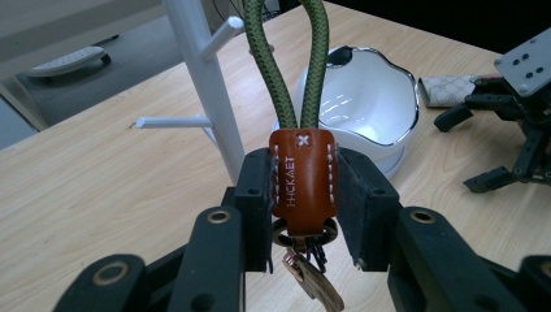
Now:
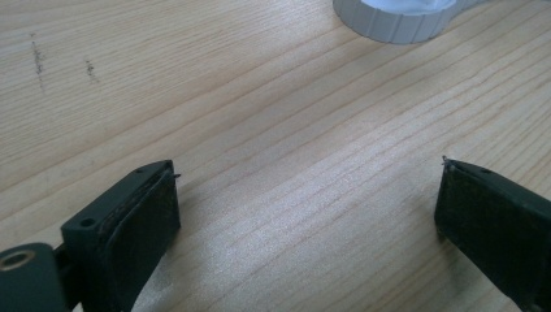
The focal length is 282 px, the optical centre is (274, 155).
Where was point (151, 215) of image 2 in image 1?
on the gripper
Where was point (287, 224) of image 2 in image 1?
out of view
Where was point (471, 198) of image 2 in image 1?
on the gripper
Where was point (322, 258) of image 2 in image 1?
out of view
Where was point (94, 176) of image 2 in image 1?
out of view
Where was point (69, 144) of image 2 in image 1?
out of view
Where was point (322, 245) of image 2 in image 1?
out of view
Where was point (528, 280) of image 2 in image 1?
on the gripper
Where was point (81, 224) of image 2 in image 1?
on the gripper
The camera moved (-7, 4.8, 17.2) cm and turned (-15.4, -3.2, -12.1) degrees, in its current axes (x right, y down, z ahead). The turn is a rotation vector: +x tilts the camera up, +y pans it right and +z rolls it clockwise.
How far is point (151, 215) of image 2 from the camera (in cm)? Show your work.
Same point in image 1: it moves with the camera, so can't triangulate
Depth ≈ 7.0 cm
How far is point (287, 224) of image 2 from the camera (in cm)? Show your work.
Same point in image 1: out of view, so can't triangulate
Depth ≈ 9.6 cm
